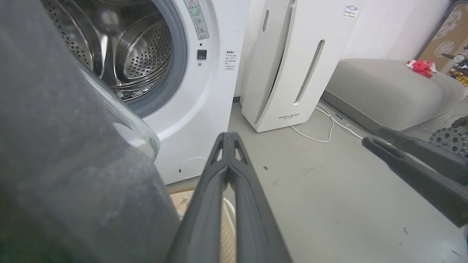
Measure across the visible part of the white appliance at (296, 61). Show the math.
True size ≈ 40.0 cm
Edge pixels: (253, 49), (332, 72)
Apparent size = √((332 - 253)² + (72 - 49)²) = 82 px
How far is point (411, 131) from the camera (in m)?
1.108
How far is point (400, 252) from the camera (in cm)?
56.6
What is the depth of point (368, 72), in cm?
106.0
